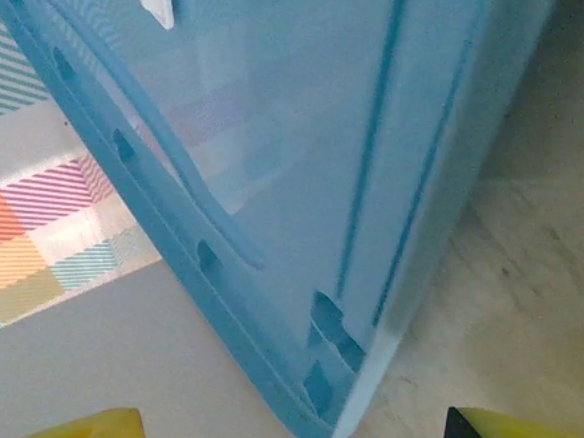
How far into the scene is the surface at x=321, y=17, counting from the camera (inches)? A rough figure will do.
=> Close to 3 inches.
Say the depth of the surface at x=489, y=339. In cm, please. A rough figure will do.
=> The surface at x=489, y=339 sits about 9 centimeters away.
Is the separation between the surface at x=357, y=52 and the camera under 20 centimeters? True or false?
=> True.
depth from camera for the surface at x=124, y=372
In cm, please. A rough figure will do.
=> It's 21 centimeters away.
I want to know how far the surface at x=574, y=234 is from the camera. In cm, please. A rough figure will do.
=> Approximately 6 centimeters.
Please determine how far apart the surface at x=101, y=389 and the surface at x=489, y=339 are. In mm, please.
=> 168 millimeters
